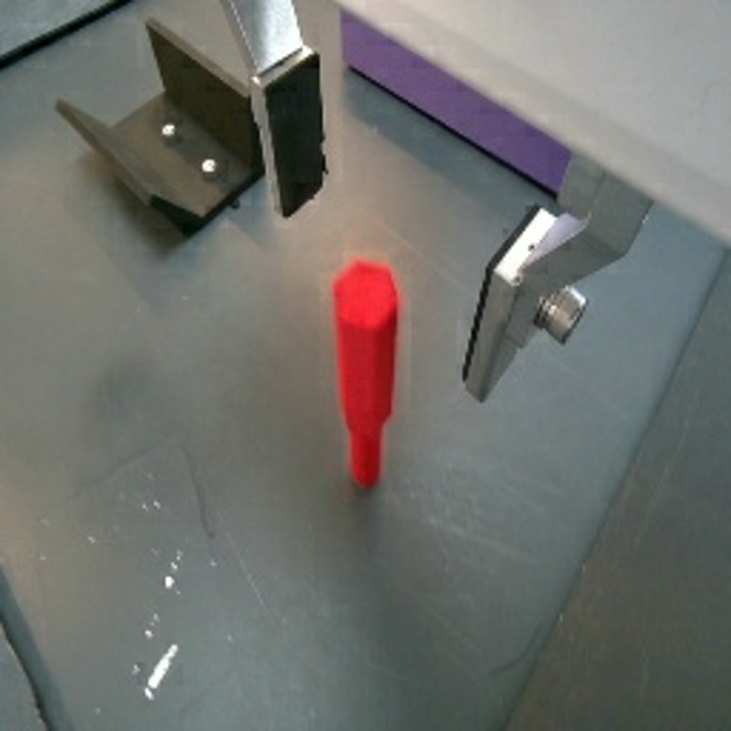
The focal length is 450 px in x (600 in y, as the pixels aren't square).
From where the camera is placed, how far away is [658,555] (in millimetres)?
177

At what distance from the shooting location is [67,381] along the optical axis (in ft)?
0.827

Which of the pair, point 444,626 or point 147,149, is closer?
point 444,626

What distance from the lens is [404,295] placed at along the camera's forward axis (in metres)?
0.274

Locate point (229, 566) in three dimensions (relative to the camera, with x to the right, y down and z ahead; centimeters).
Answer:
(-5.9, 7.0, 20.6)

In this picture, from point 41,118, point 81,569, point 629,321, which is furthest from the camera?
point 41,118

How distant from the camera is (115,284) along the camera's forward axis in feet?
0.930

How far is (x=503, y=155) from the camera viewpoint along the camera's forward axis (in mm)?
321

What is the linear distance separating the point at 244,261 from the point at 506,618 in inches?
8.50

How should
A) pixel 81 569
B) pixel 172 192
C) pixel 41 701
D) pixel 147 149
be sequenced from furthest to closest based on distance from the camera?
pixel 147 149, pixel 172 192, pixel 81 569, pixel 41 701

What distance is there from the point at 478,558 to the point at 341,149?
9.50 inches

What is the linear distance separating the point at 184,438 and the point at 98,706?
0.095m

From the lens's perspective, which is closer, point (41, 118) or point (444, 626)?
point (444, 626)

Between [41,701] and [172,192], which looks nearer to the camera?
[41,701]

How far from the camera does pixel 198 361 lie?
0.842 feet

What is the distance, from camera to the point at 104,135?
0.309 m

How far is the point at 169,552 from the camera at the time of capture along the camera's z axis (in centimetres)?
20.9

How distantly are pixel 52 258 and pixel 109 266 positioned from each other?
0.042m

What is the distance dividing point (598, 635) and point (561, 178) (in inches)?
8.59

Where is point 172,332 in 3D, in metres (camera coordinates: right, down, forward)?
(-0.111, -0.015, 0.266)

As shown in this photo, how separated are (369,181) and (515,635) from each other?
23.6 cm

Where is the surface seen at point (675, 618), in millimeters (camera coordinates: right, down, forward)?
(114, 68, 158)

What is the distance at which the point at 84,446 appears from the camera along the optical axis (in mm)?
234
